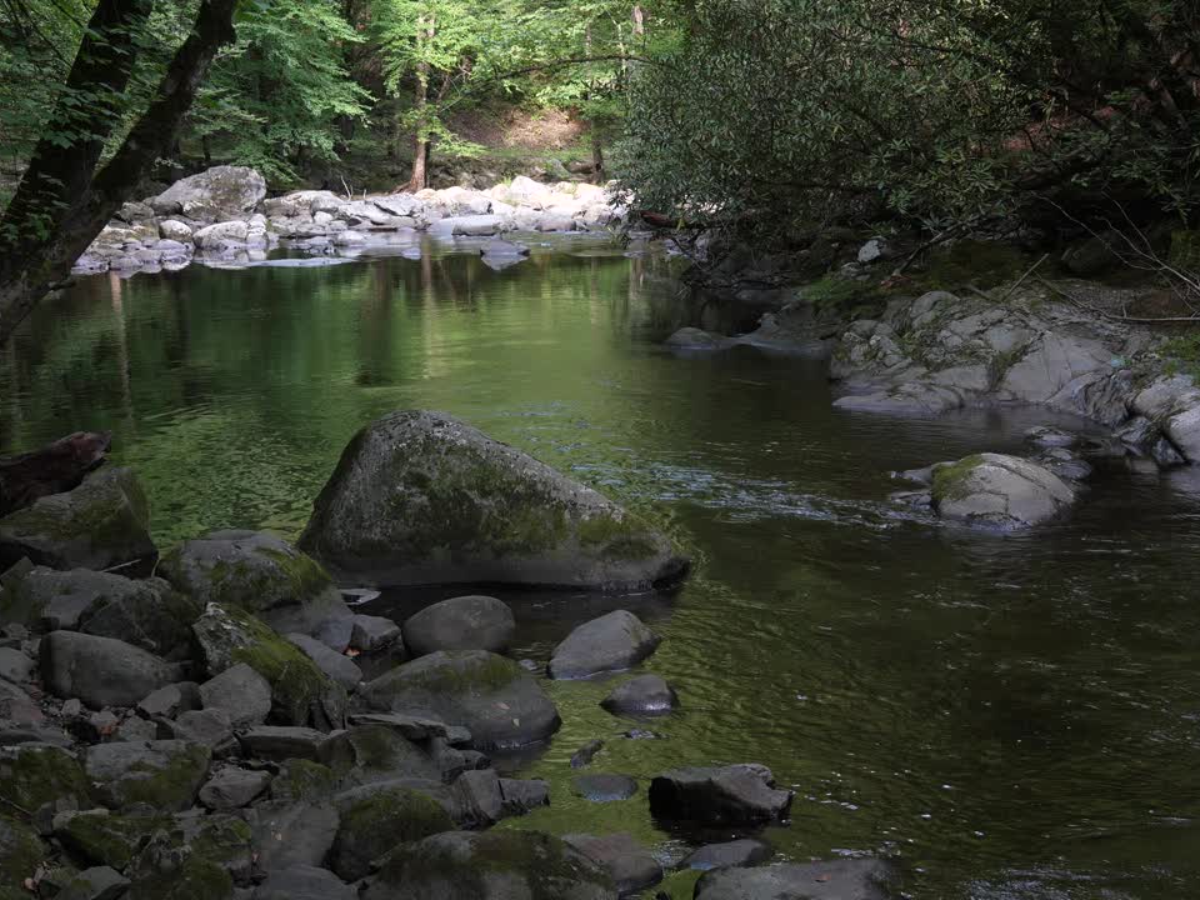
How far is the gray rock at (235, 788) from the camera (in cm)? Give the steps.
Edge pixels: (200, 788), (267, 788)
Physical size ≈ 28.5 cm
Apparent size = 267 − 200 = 67 px
Focal length ≈ 1300 px
Distance from the camera = focal length × physical size / apparent size = 1300 × 28.5 / 67 = 553.0 cm
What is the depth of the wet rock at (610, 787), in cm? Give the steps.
Edge pixels: (572, 786), (639, 786)
Physical size ≈ 32.1 cm
Apparent size = 639 − 572 = 67 px
Distance from the camera = focal length × physical size / apparent size = 1300 × 32.1 / 67 = 622.8 cm
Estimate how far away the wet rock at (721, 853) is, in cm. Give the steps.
Edge pixels: (679, 863), (774, 852)
Physical size ≈ 40.4 cm
Apparent size = √((774 − 679)² + (863 − 852)²) = 96 px
Distance from the camera = focal length × physical size / apparent size = 1300 × 40.4 / 96 = 547.1 cm
